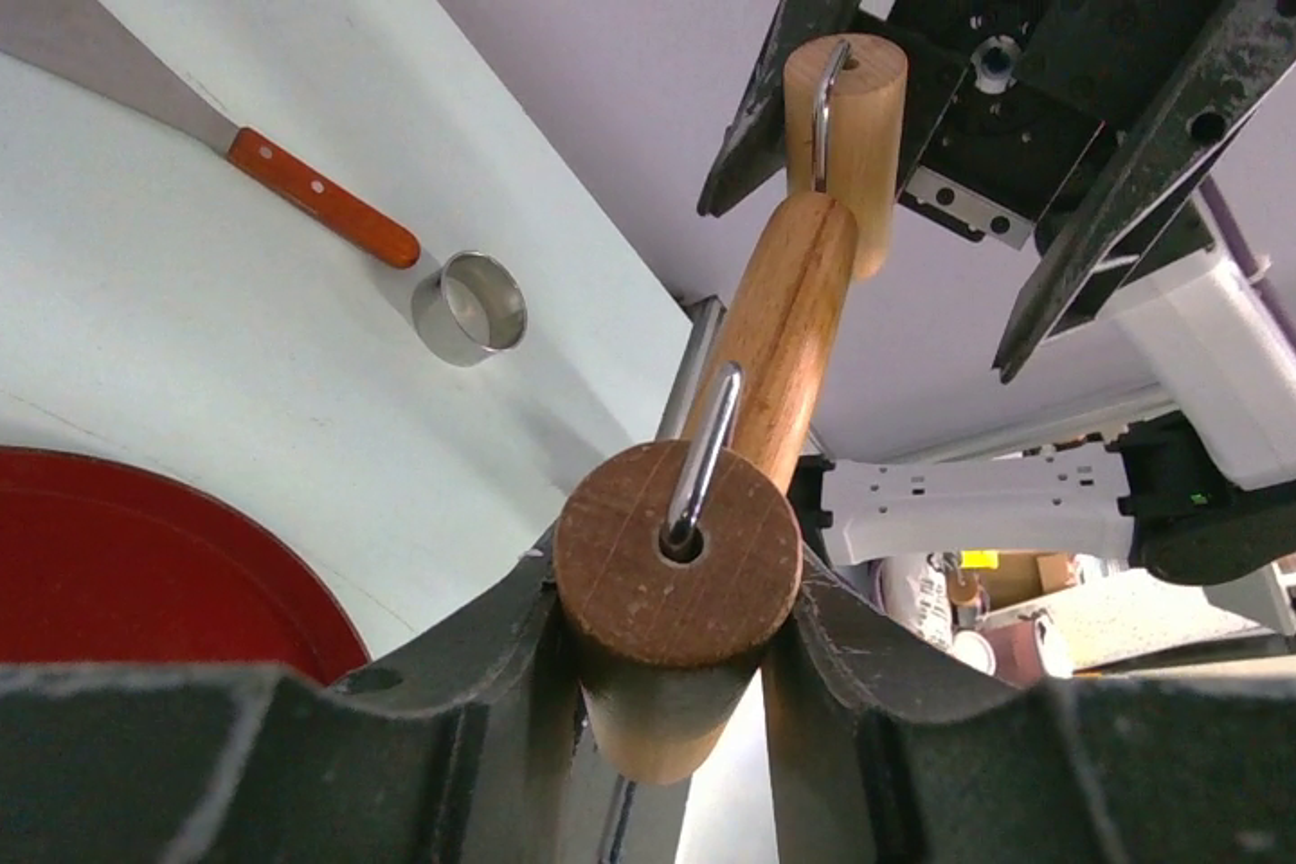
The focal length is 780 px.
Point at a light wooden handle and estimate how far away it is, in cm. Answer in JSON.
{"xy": [789, 301], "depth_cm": 17.9}
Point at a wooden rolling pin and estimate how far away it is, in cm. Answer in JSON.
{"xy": [672, 620], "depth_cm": 9.3}
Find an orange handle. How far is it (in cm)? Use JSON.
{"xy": [258, 157], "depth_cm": 42.9}
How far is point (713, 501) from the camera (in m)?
0.101
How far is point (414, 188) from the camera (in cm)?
53.3
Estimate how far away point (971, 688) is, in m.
0.071
